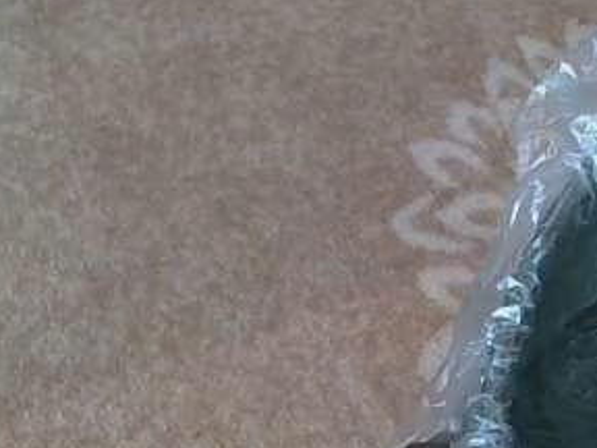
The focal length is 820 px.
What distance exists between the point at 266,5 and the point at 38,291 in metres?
0.266

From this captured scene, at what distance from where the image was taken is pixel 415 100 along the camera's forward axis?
1.922ft

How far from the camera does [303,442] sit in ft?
1.517

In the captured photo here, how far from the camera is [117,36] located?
23.58 inches

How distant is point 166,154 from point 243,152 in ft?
0.161

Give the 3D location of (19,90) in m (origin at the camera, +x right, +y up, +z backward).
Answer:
(-0.180, 0.087, -0.572)

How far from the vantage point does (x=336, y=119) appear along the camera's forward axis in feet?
1.883

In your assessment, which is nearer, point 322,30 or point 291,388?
point 291,388

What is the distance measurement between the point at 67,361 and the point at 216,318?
86 mm

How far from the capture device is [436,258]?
1.719ft

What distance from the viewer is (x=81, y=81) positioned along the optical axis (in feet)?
1.897

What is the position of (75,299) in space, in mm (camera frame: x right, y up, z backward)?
(-129, -45, -501)

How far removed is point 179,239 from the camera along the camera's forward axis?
523 mm

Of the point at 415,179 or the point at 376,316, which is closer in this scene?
the point at 376,316

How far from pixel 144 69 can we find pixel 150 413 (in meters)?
0.243

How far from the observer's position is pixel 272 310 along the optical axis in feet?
1.646

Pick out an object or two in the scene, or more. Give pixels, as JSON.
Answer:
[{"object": "clear plastic liner", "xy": [579, 196]}]
